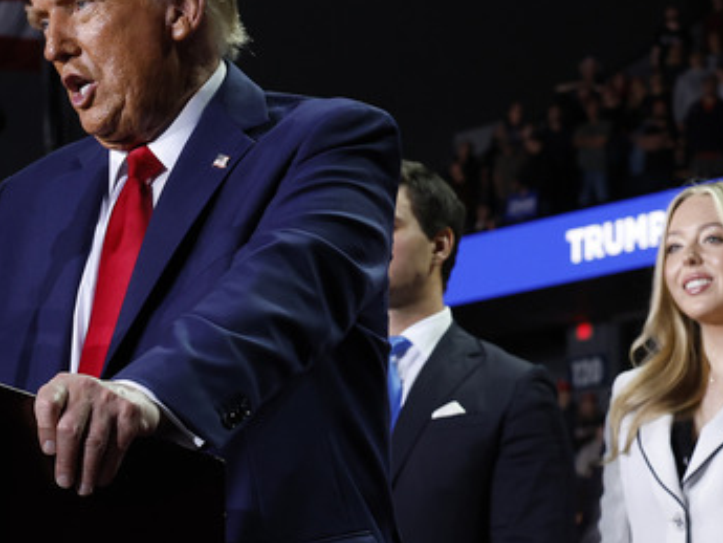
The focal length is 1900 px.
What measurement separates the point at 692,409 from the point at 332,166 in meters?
1.63

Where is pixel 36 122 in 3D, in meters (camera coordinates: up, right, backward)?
(1.31, -2.86, -16.80)

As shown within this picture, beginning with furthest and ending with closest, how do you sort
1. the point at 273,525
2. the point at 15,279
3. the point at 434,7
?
1. the point at 434,7
2. the point at 15,279
3. the point at 273,525

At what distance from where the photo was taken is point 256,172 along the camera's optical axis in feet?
6.64

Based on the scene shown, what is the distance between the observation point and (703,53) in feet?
54.4

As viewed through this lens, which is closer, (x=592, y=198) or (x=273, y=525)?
(x=273, y=525)

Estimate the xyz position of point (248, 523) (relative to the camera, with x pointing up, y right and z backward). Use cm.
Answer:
(-24, -11, -181)

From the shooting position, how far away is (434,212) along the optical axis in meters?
3.90

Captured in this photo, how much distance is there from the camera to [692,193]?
11.9 feet

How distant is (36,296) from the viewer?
2.10m

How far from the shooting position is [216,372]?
5.52 feet

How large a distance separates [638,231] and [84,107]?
493 inches

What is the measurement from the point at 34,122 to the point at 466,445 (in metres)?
13.8

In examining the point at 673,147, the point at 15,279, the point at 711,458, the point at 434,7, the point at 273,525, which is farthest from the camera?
the point at 434,7

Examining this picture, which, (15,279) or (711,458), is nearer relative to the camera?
(15,279)

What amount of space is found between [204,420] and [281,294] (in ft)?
0.65

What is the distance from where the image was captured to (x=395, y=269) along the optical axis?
3815mm

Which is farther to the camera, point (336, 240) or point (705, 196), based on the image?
point (705, 196)

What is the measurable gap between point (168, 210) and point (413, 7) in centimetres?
1759

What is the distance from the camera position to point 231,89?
7.12 feet

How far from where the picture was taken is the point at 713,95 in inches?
580

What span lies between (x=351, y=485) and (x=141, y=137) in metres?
0.50

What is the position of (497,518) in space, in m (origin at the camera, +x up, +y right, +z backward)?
(-0.47, 0.26, -3.59)
